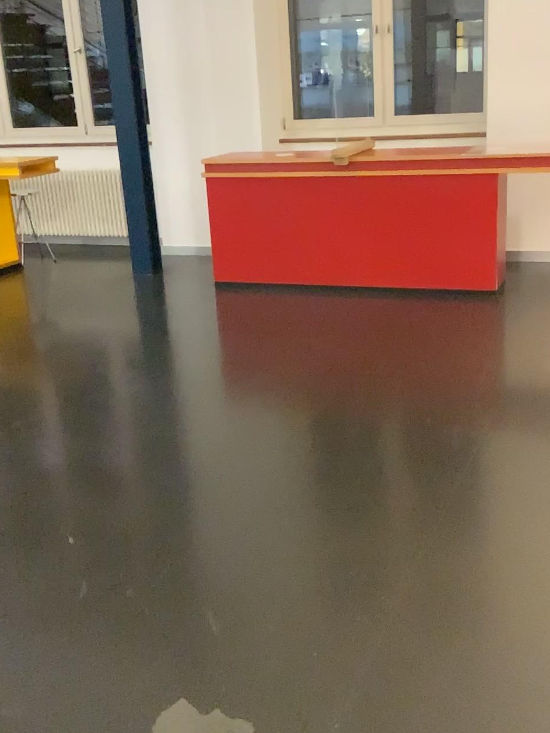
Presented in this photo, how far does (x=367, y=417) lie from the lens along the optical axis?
3.98 meters

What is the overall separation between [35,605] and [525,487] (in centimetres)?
168

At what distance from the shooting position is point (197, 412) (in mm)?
4132

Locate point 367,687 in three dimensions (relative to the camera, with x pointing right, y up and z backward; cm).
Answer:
(23, -78, -224)

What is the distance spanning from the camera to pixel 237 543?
297 cm

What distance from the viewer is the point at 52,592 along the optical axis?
2.76 meters

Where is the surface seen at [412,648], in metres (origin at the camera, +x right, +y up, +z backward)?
(0.35, -0.73, -2.38)

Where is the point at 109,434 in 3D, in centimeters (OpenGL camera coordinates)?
(-70, -29, -394)

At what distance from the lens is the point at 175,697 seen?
2264 millimetres

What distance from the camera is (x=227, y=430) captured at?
154 inches

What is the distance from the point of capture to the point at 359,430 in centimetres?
385

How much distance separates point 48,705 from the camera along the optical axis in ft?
7.43

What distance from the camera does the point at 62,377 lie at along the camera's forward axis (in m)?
4.71
